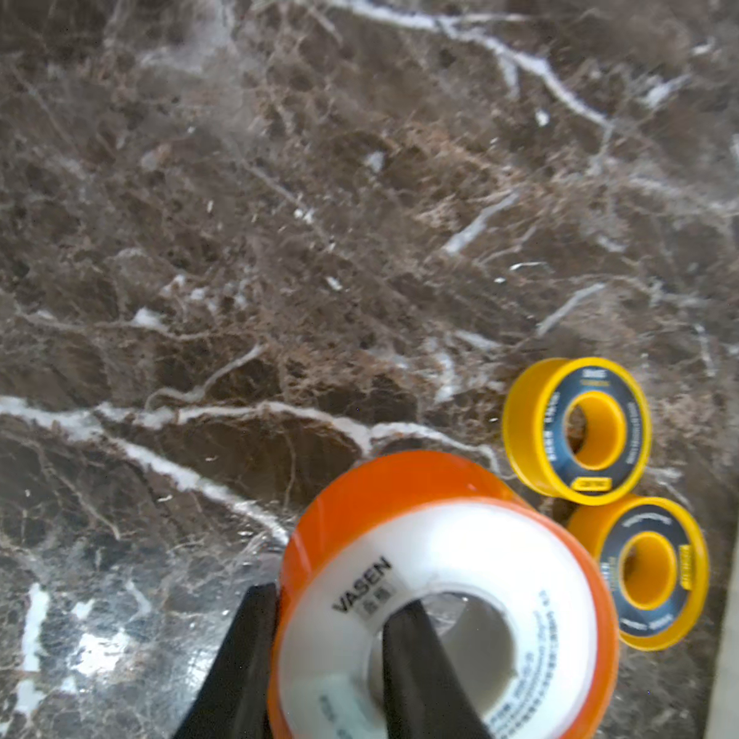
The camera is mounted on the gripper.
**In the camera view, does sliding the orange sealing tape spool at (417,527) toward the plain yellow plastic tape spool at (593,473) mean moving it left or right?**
right

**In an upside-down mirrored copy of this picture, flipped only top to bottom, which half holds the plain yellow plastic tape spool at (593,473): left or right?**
right

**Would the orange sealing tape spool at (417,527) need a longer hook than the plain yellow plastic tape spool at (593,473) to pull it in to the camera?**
no

